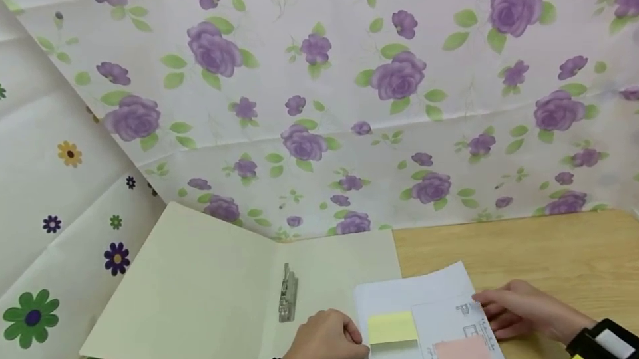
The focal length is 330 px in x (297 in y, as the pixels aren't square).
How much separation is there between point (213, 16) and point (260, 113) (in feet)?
0.56

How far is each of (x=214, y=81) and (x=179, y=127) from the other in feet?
0.39

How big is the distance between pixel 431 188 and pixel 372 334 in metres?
0.33

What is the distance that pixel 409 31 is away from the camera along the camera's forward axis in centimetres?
47.1

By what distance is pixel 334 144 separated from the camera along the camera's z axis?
0.61 metres

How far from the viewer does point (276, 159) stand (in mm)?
645

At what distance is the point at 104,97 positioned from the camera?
1.751ft

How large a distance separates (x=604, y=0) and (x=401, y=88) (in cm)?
30.6

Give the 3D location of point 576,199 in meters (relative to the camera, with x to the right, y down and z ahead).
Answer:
(0.542, 0.048, 0.641)

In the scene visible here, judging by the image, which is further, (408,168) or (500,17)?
(408,168)

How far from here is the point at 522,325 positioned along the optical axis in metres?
0.46

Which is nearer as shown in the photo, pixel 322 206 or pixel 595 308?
pixel 595 308

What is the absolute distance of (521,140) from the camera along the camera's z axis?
1.864 ft

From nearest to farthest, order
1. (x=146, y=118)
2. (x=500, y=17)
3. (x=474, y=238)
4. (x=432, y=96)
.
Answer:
(x=500, y=17)
(x=432, y=96)
(x=146, y=118)
(x=474, y=238)

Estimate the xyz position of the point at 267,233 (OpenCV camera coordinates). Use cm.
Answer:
(-11.7, 14.0, 76.6)

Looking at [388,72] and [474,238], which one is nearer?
[388,72]

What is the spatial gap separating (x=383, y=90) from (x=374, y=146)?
11.9cm

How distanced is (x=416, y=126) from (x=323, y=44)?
0.21 metres

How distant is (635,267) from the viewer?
0.53 m

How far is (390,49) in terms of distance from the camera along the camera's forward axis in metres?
0.49

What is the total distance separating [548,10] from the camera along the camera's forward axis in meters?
0.45

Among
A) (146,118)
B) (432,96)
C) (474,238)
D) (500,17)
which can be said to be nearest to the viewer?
(500,17)

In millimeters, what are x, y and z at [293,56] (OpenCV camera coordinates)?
(-37, -210, 514)
